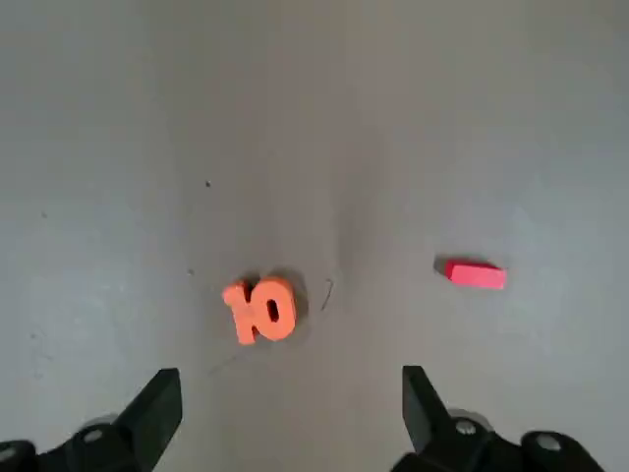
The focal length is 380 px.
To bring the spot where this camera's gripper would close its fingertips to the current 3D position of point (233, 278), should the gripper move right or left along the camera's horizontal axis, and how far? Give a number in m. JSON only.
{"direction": "left", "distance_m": 0.043}

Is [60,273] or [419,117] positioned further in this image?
[60,273]

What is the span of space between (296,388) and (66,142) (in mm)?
208

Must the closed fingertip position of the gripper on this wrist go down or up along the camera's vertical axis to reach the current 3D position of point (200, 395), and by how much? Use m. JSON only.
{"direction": "down", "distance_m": 0.051}

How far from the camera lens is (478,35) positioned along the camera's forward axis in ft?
0.677

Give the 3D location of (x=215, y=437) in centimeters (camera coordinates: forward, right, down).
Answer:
(25.8, -6.8, 13.6)

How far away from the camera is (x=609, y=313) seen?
23.4 cm

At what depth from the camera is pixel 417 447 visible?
0.114 metres

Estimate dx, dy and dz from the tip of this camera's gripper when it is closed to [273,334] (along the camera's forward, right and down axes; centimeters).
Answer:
(7.5, -1.7, 0.4)

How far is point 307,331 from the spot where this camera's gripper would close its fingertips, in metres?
0.086

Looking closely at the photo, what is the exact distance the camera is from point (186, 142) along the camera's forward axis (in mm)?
221

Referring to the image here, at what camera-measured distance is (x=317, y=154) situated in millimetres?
221

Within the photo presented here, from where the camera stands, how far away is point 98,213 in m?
0.231

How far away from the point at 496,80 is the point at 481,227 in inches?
3.28

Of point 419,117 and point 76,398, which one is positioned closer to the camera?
point 419,117

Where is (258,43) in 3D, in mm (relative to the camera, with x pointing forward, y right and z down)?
(210, -31, -108)

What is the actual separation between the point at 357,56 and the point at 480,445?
193mm

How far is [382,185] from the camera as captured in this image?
22.3 centimetres

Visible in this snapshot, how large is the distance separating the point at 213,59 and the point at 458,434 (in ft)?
0.694

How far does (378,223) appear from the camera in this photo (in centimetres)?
22.8

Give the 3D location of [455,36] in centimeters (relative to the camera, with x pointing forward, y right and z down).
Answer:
(20.7, 7.7, -11.0)

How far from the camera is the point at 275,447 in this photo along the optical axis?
25.8cm

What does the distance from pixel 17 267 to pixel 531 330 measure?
0.327 metres

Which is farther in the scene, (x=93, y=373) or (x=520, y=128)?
(x=93, y=373)

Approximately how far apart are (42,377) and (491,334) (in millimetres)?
295
